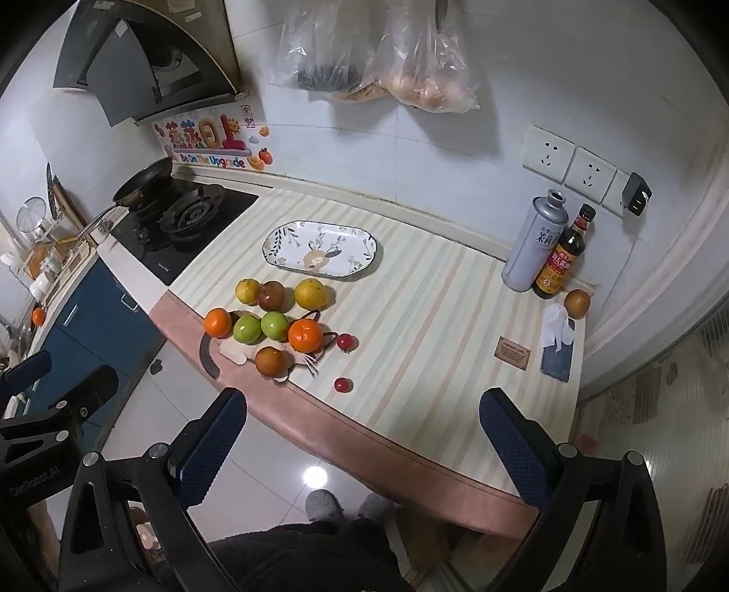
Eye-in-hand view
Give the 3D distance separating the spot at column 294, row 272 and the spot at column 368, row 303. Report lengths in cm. about 19.2 centimetres
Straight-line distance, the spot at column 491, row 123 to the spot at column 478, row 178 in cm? about 13.1 centimetres
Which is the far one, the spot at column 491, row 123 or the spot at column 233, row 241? the spot at column 233, row 241
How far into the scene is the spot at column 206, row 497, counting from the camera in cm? about 97.5 centimetres
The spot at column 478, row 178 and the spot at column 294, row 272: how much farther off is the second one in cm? about 12.8 centimetres
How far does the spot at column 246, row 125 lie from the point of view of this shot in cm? about 67.1 centimetres
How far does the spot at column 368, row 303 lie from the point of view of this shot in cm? about 57.6 centimetres
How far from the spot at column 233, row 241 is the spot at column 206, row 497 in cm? about 119.7 centimetres
